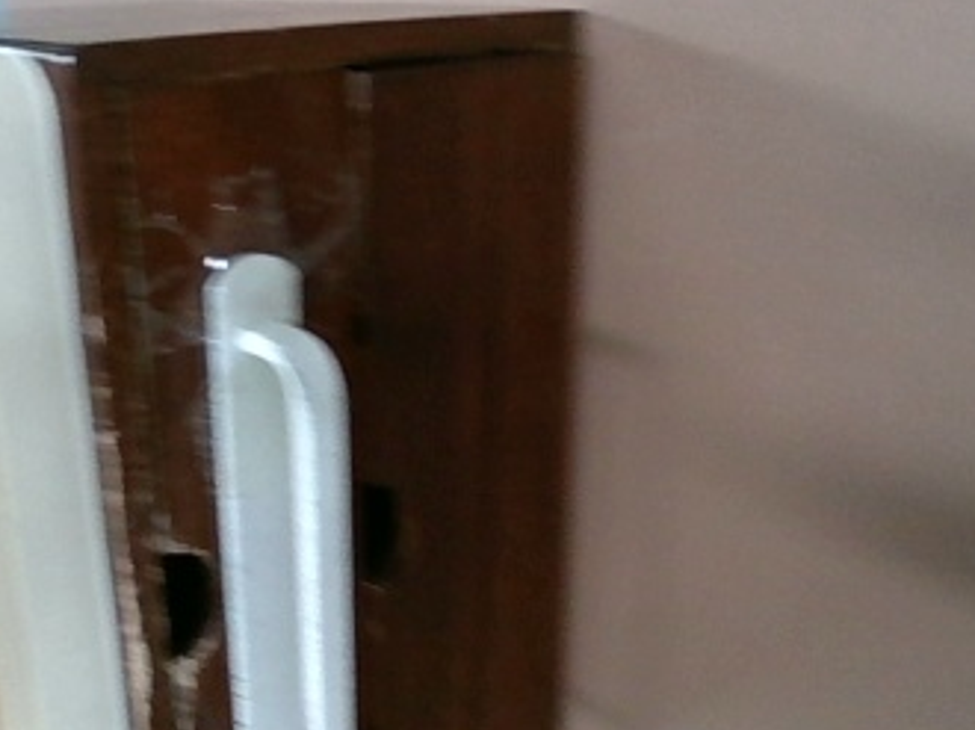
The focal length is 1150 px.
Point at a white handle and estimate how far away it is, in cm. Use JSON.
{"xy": [279, 397], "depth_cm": 35.0}
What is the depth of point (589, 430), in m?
0.474
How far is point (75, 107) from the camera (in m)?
0.298
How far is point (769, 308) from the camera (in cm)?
39.4
